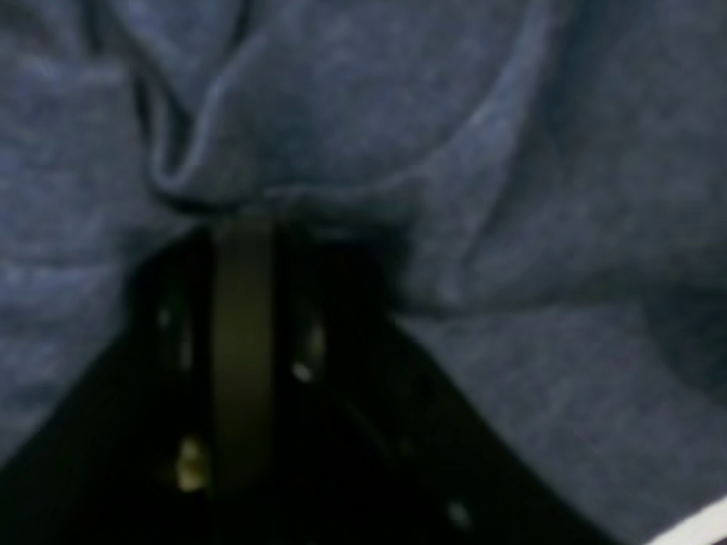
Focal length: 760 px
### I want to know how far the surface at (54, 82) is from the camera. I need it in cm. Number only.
9.8

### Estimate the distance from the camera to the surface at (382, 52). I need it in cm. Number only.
10.7

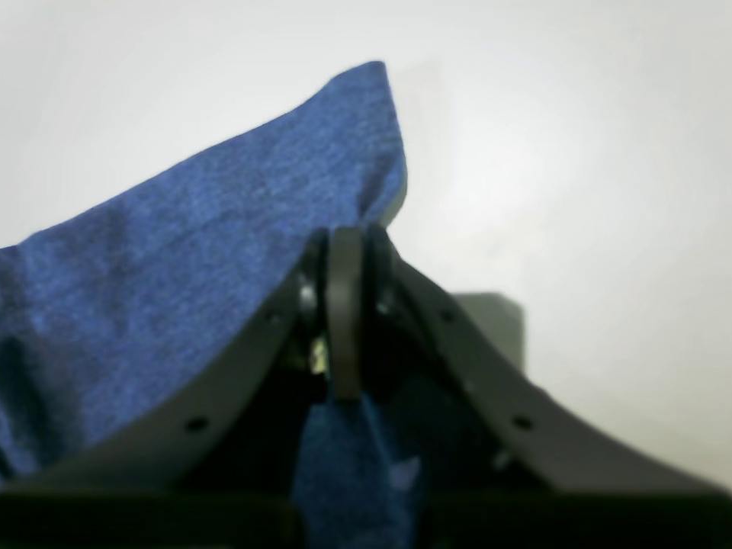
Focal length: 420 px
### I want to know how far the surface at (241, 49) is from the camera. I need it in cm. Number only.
13.8

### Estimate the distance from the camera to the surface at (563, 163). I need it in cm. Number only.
11.3

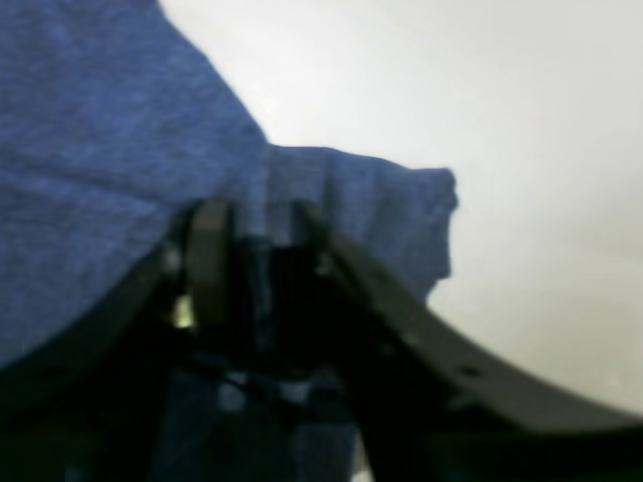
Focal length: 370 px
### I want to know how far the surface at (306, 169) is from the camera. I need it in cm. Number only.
10.8

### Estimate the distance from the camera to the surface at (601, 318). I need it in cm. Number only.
14.5

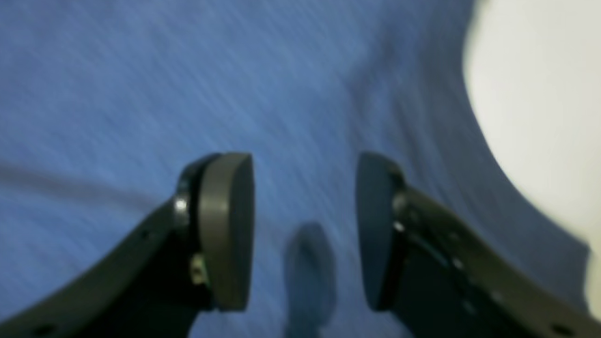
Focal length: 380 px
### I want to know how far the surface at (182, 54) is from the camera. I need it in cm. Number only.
23.0

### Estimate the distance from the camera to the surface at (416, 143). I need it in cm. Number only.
18.9

